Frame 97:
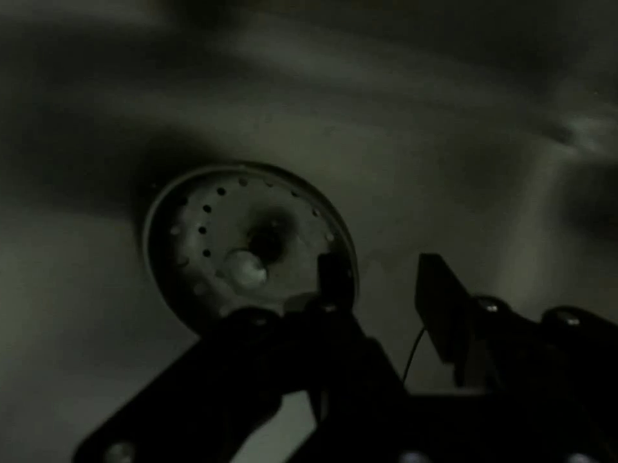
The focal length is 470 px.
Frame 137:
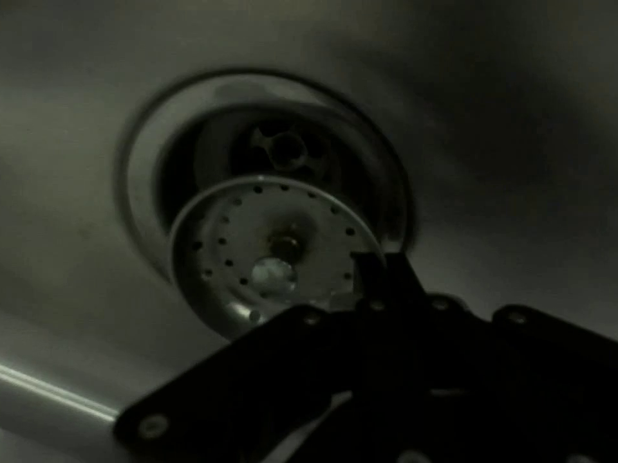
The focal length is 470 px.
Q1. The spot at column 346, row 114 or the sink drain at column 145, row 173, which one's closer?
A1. The spot at column 346, row 114

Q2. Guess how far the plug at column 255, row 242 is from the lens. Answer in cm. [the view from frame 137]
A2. 17.6 cm

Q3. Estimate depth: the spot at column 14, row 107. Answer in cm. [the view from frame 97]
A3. 14.5 cm

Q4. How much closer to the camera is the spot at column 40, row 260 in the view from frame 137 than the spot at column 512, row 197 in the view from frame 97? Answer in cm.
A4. 7.6 cm

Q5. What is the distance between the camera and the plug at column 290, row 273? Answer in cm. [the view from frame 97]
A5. 18.1 cm

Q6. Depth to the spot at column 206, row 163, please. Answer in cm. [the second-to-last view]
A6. 18.6 cm

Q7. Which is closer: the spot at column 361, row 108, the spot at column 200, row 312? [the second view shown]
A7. The spot at column 361, row 108

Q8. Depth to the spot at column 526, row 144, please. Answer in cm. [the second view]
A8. 15.7 cm

